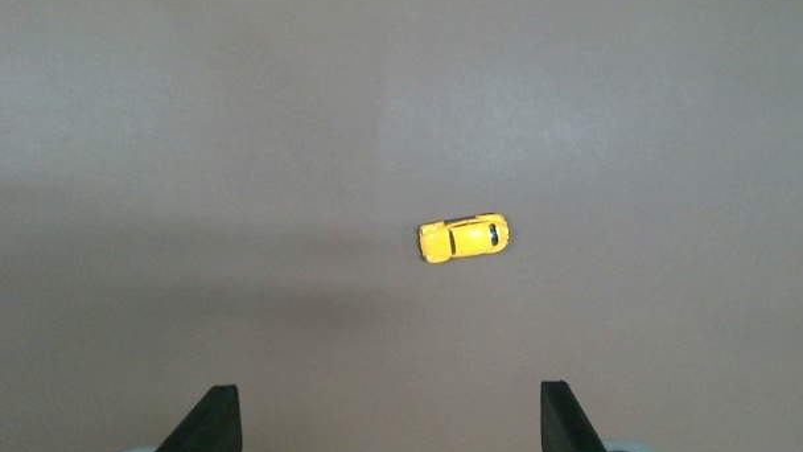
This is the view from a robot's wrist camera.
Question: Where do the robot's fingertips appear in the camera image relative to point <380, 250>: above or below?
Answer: Below

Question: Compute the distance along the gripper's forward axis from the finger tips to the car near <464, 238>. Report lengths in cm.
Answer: 43.3 cm

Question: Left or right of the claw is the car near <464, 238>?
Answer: Right

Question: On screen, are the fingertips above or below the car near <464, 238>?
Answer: Below

